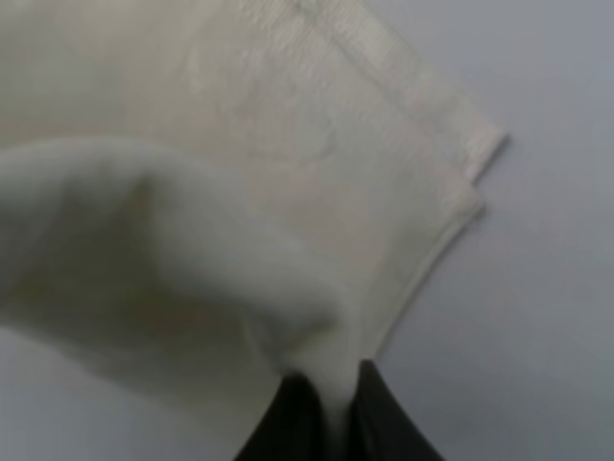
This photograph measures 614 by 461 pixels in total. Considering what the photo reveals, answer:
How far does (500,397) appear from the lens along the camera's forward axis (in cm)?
22.9

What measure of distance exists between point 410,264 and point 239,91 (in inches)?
3.44

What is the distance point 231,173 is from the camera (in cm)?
20.0

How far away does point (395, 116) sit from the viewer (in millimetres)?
214

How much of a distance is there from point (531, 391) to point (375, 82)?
135mm

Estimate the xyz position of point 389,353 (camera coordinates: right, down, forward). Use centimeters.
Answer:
(3.0, 4.5, 21.5)

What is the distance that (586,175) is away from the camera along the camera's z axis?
0.796 ft

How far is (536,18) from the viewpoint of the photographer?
0.238 m

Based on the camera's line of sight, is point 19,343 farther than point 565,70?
No

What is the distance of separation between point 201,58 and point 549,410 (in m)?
0.188

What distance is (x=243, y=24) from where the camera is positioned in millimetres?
200

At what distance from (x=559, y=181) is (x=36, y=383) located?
0.204 m

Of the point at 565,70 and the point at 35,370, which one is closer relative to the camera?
the point at 35,370

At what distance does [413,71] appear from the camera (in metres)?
0.217

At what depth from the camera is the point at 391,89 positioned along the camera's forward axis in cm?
21.4

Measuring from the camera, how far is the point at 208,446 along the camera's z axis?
191 millimetres

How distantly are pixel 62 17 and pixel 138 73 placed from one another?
28mm

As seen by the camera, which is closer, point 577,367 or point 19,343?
point 19,343

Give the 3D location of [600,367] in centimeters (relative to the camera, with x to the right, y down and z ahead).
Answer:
(12.0, 5.6, 24.3)

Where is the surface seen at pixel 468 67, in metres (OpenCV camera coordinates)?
(0.061, -0.063, 0.226)

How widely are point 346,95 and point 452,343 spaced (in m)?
0.101
